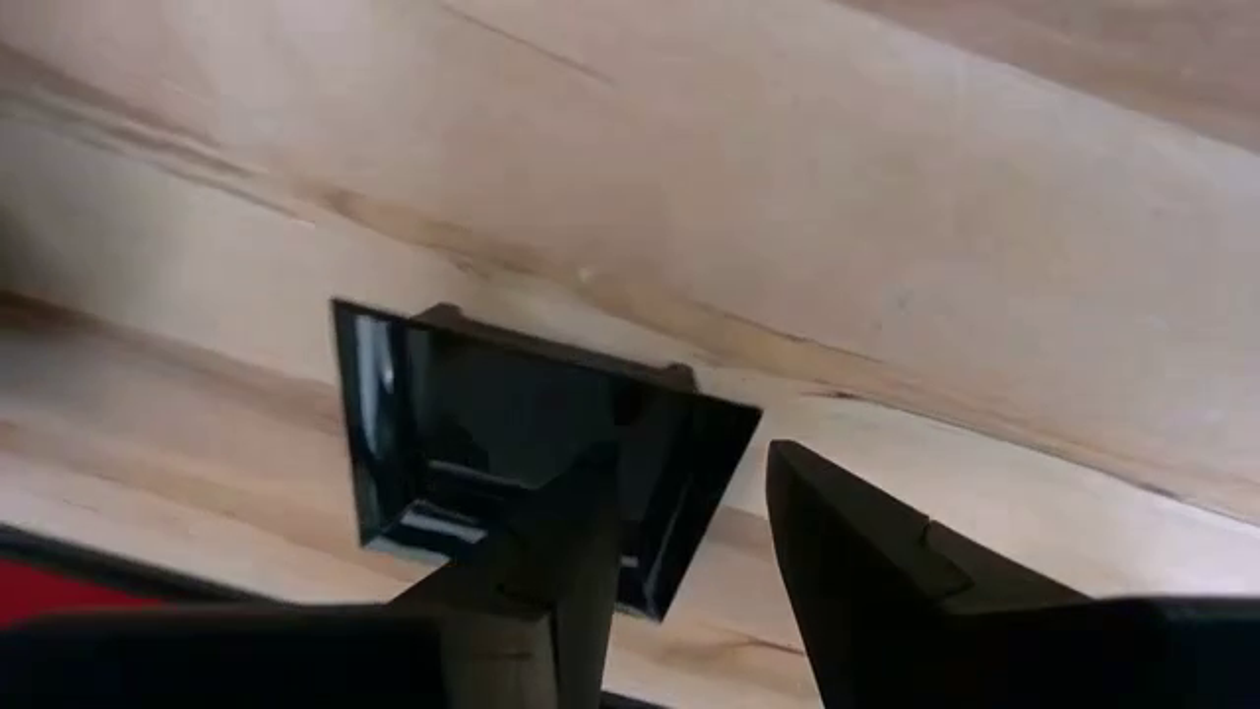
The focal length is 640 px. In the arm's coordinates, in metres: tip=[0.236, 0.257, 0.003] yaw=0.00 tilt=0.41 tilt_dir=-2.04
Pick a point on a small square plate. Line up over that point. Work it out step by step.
Small square plate: at (526, 457)
Spot straight below the gripper: (706, 456)
Gap right in the picture ≈ -0.032 m
Gap up in the picture ≈ -0.004 m
Picture right, in the arm's axes = (cos(yaw), sin(yaw)) = (cos(0.00), sin(0.00)) = (1.000, 0.000)
Picture up, in the arm's axes = (-sin(yaw), cos(yaw)) = (0.000, 1.000)
Move = gap right × picture right + gap up × picture up = -0.032 × (1.000, 0.000) + (-0.004) × (0.000, 1.000) = (-0.032, -0.004) m
Target = tip + move = (0.236, 0.257) + (-0.032, -0.004) = (0.204, 0.253) m
Distance to move = √((-0.032)² + (-0.004)²) = 0.032 m
Lined up already (within 0.02 m)? 0.032 ≥ 0.02, so no
